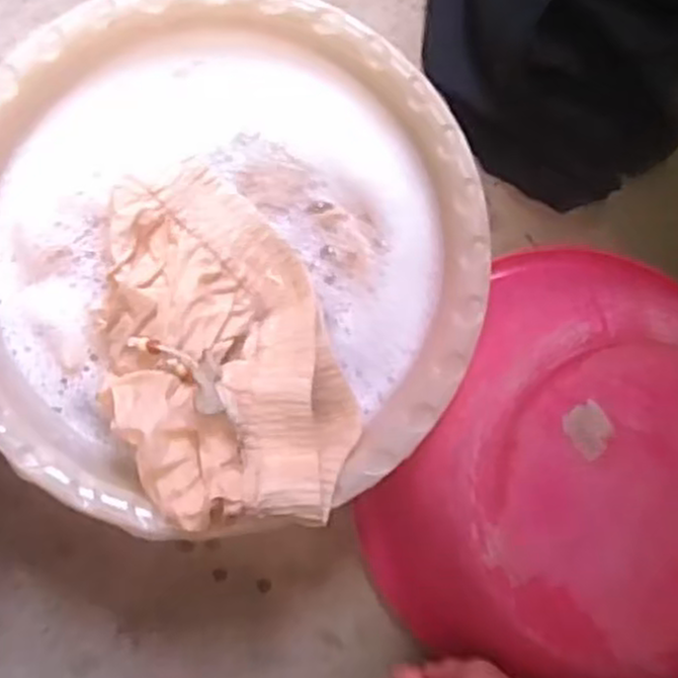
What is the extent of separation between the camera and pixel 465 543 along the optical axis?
52.2 cm

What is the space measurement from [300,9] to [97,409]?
0.306m

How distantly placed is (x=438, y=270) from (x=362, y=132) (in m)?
0.110

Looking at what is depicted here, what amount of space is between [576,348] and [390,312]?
127mm

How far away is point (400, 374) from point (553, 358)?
104 mm

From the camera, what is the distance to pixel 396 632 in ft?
2.072

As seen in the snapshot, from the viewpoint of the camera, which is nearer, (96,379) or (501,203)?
(96,379)

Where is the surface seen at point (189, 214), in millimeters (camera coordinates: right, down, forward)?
(-103, -87, 539)

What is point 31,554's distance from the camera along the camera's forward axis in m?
0.616

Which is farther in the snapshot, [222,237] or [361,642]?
[361,642]

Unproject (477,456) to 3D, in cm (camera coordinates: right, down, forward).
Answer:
(8.9, 7.5, 52.2)

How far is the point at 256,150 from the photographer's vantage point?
557mm

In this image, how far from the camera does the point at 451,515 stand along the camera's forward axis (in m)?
0.527

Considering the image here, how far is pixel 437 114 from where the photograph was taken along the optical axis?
52.0cm

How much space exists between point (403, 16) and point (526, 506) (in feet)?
1.338

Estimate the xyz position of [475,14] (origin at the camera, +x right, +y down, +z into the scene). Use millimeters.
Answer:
(108, -259, 620)

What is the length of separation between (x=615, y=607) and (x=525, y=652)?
64 mm

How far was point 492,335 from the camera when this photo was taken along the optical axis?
0.544 metres

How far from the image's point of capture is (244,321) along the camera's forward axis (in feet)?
1.844

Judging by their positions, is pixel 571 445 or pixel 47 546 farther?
pixel 47 546

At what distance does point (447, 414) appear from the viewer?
1.747 ft
